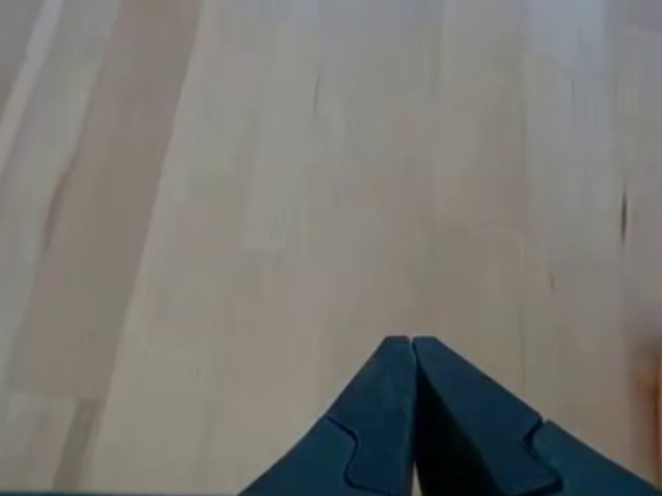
Input: I want to know how far the surface at (104,153) is from the camera.
Output: 33.3cm
Input: So how far away from us is the surface at (106,432) in this picture?
Output: 28.0cm
Input: Let me know the depth of the surface at (588,422).
Output: 28.3cm
Input: What's the spatial distance between the surface at (65,125) and the surface at (483,319)?
Output: 24.0cm
Input: Compute the norm of the vector from the surface at (588,422) to the surface at (555,350).
Output: 3.5cm
Input: Give me the depth of the surface at (65,125).
Output: 34.0cm
Input: Is the surface at (555,350) more remote from the camera than the surface at (639,49)?
Output: no
